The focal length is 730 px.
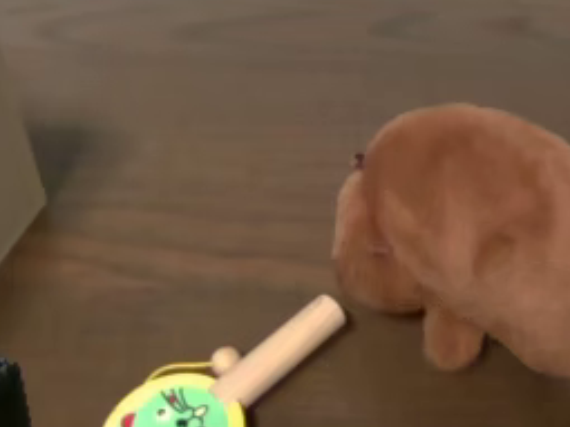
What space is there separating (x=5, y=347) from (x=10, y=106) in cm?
10.1

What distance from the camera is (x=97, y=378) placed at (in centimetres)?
28.9

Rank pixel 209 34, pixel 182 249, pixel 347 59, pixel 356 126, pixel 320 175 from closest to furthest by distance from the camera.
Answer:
pixel 182 249, pixel 320 175, pixel 356 126, pixel 347 59, pixel 209 34

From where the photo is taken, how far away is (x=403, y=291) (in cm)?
27.6

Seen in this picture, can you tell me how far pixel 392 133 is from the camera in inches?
10.61

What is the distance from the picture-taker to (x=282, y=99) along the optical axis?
17.17 inches

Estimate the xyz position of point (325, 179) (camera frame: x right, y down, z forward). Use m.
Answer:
(0.022, -0.018, 0.373)

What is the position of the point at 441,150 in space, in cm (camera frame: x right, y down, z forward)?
(5.5, -2.2, 24.9)

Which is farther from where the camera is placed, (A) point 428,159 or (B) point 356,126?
(B) point 356,126

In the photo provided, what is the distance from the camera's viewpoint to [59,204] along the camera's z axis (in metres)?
0.373

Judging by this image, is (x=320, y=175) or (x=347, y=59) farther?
(x=347, y=59)

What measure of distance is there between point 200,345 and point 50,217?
115 mm

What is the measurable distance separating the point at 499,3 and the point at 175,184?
30.1 cm

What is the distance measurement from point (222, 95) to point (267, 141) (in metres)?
0.060

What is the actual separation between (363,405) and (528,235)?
88mm

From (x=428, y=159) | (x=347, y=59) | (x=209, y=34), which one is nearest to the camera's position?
(x=428, y=159)

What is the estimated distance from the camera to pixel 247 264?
32.9cm

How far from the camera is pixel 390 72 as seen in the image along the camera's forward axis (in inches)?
17.87

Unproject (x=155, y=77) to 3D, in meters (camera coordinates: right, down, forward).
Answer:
(-0.081, -0.087, 0.466)

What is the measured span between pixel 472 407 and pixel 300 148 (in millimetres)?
179

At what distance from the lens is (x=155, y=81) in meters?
0.461

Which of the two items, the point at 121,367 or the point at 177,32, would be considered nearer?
the point at 121,367

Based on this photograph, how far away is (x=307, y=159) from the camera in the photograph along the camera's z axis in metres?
0.388
